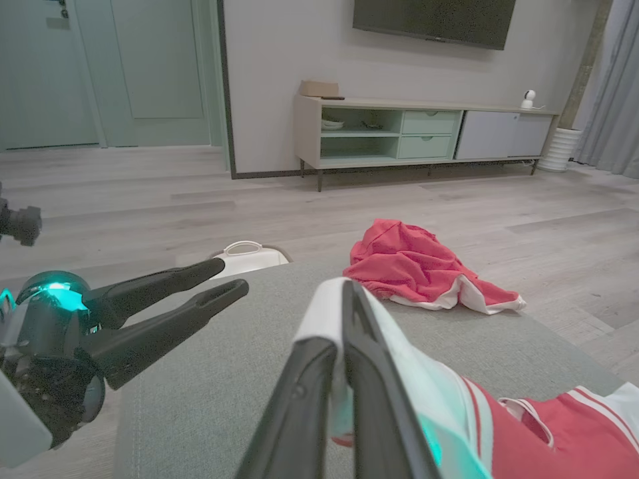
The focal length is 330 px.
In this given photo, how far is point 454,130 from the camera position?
7.094ft

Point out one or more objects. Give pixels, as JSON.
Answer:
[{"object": "garment", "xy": [509, 432]}]

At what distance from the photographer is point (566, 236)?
156.5 cm

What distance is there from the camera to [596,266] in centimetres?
129.5

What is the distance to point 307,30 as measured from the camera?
196.8 centimetres

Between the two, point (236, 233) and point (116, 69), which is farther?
point (116, 69)

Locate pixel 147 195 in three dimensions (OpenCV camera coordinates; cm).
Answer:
(-93.6, -23.4, 185.3)

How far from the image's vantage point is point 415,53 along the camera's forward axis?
2.234m

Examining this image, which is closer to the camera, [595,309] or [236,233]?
[595,309]

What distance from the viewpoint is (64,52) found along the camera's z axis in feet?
8.092

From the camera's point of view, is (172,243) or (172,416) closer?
(172,416)

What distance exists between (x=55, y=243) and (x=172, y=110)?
1.805 meters

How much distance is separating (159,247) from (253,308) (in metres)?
1.075

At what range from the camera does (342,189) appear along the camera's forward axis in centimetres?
209.2

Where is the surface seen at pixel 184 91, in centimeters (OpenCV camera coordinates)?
(-108.2, -118.8, 277.8)

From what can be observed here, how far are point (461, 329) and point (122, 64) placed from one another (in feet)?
10.121

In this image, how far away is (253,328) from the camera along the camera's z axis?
0.385 metres

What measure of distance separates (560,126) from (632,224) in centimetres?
139.3
